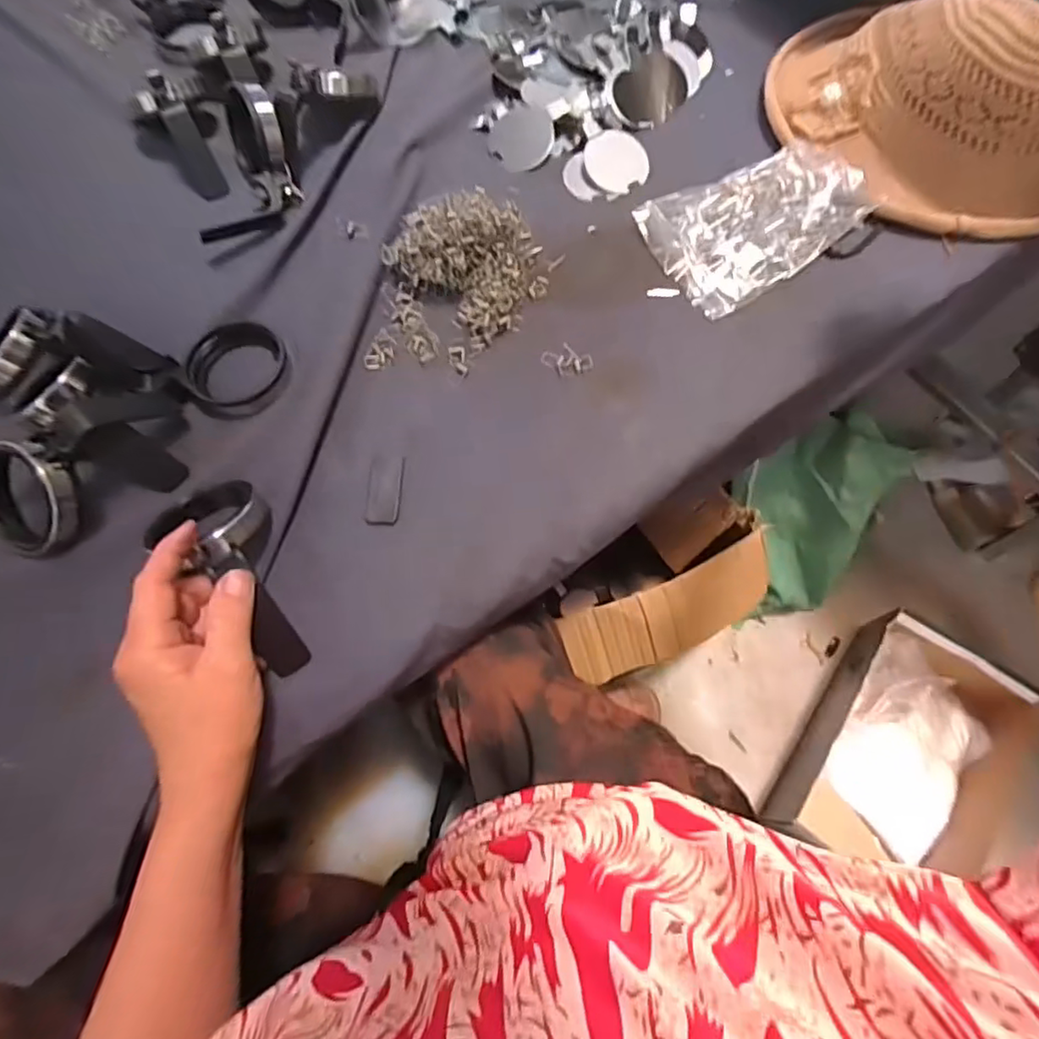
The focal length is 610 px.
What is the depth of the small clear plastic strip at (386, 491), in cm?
41.1
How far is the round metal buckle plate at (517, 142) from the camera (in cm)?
52.8
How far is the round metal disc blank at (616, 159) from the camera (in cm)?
51.1
